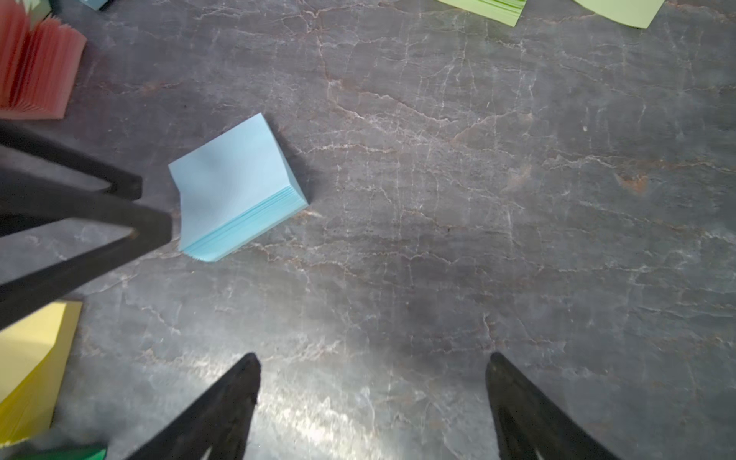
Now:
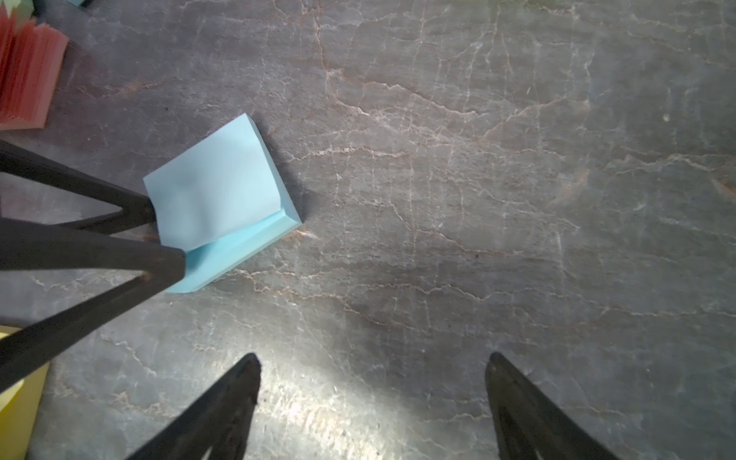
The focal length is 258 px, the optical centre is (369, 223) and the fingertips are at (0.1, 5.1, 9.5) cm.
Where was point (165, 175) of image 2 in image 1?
[188, 163]
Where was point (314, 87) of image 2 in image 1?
[317, 93]
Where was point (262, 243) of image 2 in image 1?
[274, 220]
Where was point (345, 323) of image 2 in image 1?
[345, 284]
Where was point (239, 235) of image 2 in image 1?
[253, 214]
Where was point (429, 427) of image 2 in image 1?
[412, 361]
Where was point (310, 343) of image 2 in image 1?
[316, 301]
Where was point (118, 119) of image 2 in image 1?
[138, 114]
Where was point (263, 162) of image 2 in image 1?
[276, 154]
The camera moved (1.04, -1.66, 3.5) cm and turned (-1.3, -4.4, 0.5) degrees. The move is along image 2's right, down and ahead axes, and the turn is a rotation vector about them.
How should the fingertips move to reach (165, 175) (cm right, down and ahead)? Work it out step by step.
In image 1: (188, 163)
Lens distortion: small
Corrected for the turn = (188, 163) rotated by (1.3, 4.4, -0.5) degrees = (215, 161)
Shift in x = 215 − 165 = 50 px
Pixels from centre = 215 − 369 = -154 px
Depth = (focal length × move right − pixels from centre × move ahead) ÷ shift = (258 × 1.04 − (-154) × 3.5) ÷ 50 = (268.32 − (-539)) ÷ 50 = 807.32 ÷ 50 = 16.1 cm
Right of the camera ≈ -12.8 cm
Down from the camera ≈ -2.8 cm
From the fingertips = (right, down, depth) − fingertips = (-12.8, -2.8, 16.1) − (0.1, 5.1, 9.5) = (-12.9, -7.9, 6.6) cm
Between the fingers? no
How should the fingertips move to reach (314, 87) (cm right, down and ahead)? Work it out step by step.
In image 1: (317, 93)
Lens distortion: small
Corrected for the turn = (317, 93) rotated by (1.3, 4.4, -0.5) degrees = (336, 88)
Shift in x = 336 − 314 = 22 px
Pixels from centre = 336 − 369 = -33 px
Depth = (focal length × move right − pixels from centre × move ahead) ÷ shift = (258 × 1.04 − (-33) × 3.5) ÷ 22 = (268.32 − (-115.5)) ÷ 22 = 383.82 ÷ 22 = 17.4 cm
Right of the camera ≈ -3.8 cm
Down from the camera ≈ -8.6 cm
From the fingertips = (right, down, depth) − fingertips = (-3.8, -8.6, 17.4) − (0.1, 5.1, 9.5) = (-3.9, -13.7, 7.9) cm
Between the fingers? no
